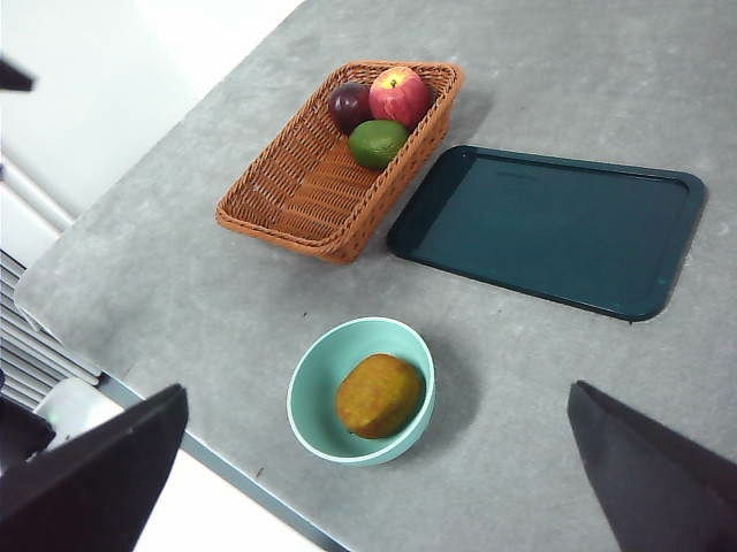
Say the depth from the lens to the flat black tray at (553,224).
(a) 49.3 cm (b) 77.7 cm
a
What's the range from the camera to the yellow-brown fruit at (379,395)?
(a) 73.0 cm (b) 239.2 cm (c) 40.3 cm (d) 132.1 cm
c
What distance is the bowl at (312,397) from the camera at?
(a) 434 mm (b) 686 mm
a
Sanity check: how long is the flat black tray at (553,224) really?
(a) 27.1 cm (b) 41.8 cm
a
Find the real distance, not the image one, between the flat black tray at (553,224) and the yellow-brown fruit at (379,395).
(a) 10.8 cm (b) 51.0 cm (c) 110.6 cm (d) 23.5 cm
d
